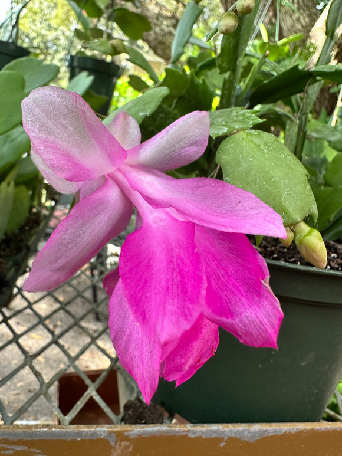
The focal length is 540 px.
1. how far away is the green cactus segment at (268, 174) from the camera in this shot
Use inches.
6.0
2. Tell me if pixel (329, 277) is farther away than pixel (189, 210). Answer yes or no.
yes
3. Range to the pale pink petal at (207, 202) in inches?
5.3
4. Looking at this photo, what's the depth of the pink flower at (164, 245) in inches?
5.1
5. Pixel (243, 220): less than 2.2 inches from camera? Answer yes or no.
no
6. Could you estimate how far pixel (222, 245) is from the camera in inches?
5.2
